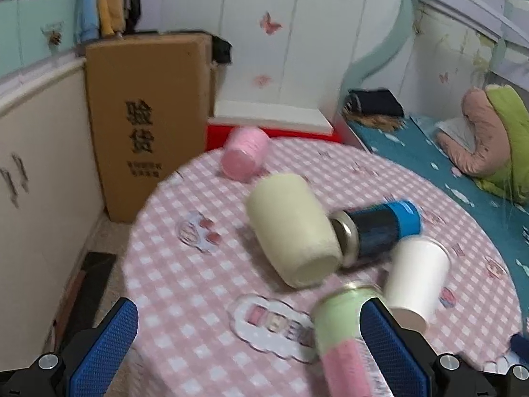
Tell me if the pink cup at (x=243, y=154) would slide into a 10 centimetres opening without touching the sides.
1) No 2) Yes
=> 2
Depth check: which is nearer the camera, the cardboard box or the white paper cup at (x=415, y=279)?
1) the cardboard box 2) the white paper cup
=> 2
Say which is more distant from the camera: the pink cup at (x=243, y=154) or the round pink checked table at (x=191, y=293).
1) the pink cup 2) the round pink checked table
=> 1
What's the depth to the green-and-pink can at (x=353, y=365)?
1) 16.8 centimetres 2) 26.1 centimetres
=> 1
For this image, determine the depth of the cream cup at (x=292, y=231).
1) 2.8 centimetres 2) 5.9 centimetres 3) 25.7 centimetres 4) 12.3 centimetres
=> 3
